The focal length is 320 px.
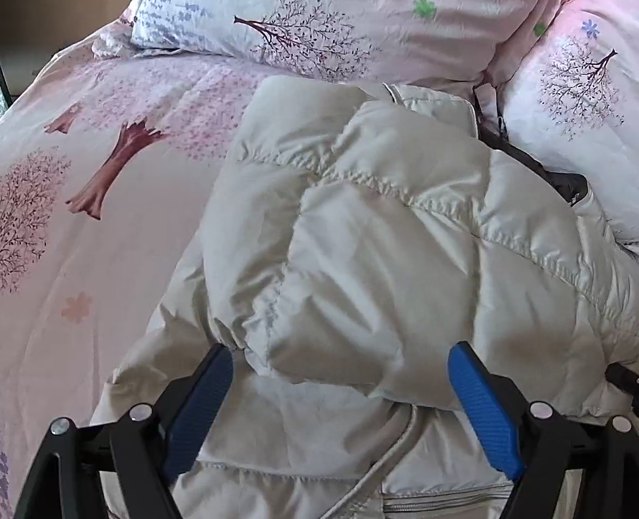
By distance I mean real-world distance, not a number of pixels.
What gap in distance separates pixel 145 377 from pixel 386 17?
1.055 feet

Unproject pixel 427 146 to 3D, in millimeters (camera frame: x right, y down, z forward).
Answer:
(65, -69, 177)

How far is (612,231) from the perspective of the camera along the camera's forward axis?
0.943ft

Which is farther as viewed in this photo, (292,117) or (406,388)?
(292,117)

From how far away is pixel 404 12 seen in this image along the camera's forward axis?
0.214 meters

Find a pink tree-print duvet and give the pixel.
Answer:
[60,218]

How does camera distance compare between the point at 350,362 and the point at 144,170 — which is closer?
the point at 350,362

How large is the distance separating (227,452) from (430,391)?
0.102 metres

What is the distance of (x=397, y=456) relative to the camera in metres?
0.133

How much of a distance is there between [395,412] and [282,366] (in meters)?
0.063

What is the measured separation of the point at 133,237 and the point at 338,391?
6.21 inches

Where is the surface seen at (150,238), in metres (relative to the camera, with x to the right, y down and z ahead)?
(-0.110, -0.014, 0.185)

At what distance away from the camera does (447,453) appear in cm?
13.7

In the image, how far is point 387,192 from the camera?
0.533 feet

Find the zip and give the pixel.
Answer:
[448, 499]

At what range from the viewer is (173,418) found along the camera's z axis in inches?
2.73

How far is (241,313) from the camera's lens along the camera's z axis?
5.49 inches

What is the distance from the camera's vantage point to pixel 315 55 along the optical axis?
0.254 m

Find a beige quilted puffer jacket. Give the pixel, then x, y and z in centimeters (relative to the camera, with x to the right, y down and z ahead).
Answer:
(395,259), at (3.6, 0.0, 14.6)
